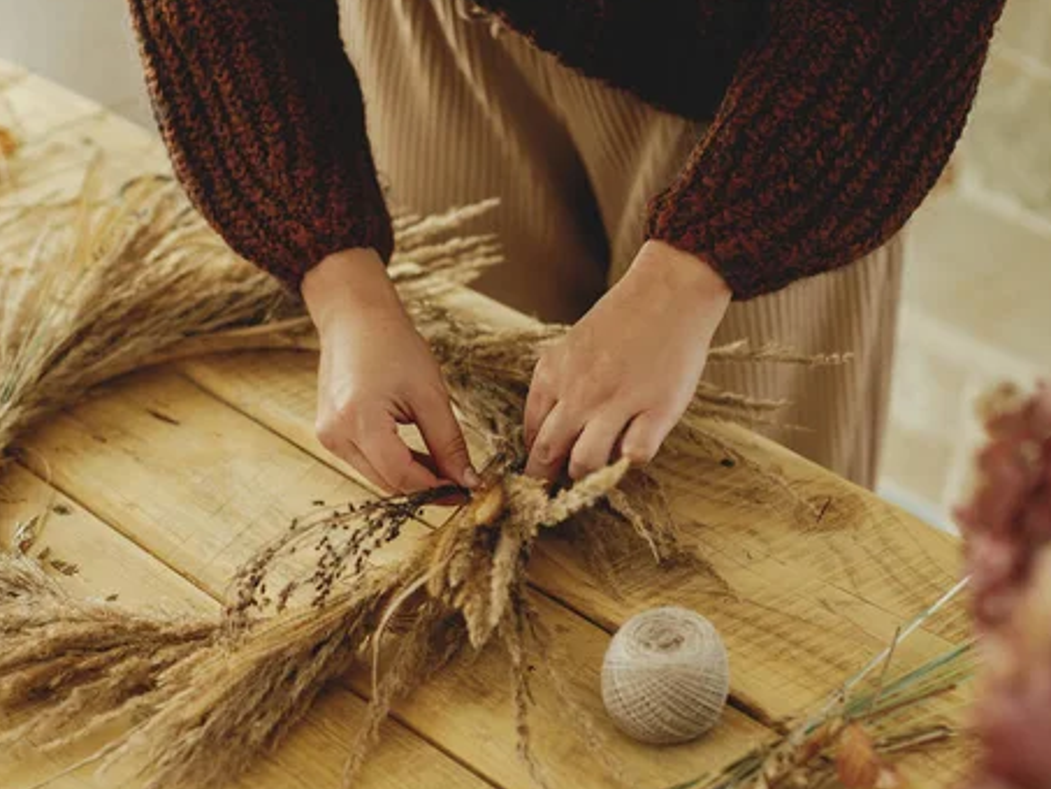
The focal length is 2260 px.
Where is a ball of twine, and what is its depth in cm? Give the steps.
Pixel: (664, 676)
Endpoints: (653, 743), (678, 609)
Apparent span = √((678 − 653)² + (743 − 609)²) = 136 px
Real span ≈ 7.6 cm
Depth = focal length × real span / apparent span = 2260 × 7.6 / 136 = 126.3 cm
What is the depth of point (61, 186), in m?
1.767
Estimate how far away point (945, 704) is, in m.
1.284
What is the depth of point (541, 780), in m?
1.224
